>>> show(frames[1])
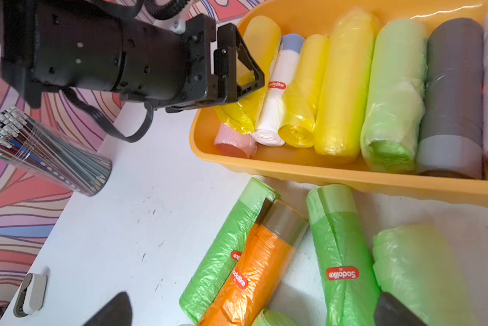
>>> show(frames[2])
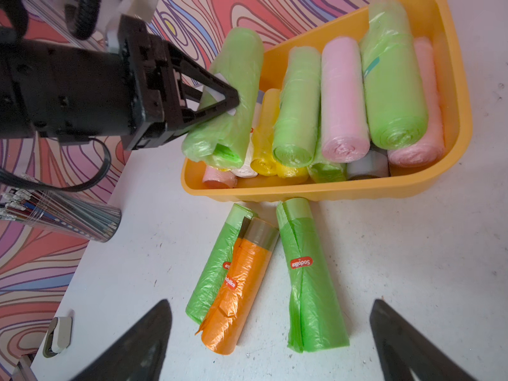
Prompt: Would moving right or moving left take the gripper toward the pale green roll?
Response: right

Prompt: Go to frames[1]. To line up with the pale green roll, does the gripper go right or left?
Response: right

